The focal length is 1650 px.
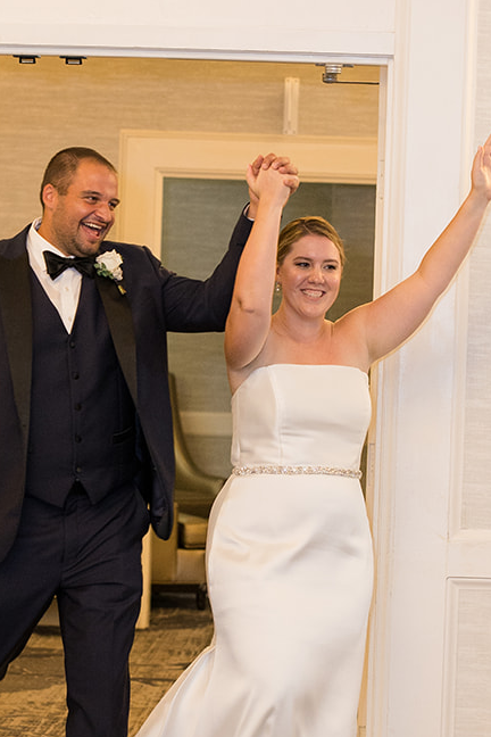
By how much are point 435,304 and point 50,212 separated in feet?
3.52

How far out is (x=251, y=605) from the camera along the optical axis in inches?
168

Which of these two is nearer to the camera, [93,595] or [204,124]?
[93,595]

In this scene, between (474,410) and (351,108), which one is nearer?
(474,410)

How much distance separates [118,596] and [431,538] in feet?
3.08

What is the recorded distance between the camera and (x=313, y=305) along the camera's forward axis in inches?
176

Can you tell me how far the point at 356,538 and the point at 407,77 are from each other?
1263mm

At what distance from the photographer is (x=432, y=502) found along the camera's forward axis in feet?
14.9

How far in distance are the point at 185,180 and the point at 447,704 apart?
558 cm

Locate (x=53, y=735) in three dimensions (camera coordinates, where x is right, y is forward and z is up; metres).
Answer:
(-0.72, 6.12, -1.38)

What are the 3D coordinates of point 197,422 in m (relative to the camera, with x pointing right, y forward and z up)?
(-0.29, 9.90, -0.33)

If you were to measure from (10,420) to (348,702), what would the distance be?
44.8 inches

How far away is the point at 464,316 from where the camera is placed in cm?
458

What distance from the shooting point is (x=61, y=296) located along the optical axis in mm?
4286

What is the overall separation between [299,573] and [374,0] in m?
1.59

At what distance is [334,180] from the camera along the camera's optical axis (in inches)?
373

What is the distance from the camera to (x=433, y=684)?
179 inches

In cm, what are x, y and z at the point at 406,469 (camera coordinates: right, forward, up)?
(44, 455, -28)

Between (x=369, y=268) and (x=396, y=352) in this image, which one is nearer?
(x=396, y=352)

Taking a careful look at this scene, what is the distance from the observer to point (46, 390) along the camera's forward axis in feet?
13.7

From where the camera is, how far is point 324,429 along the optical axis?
172 inches
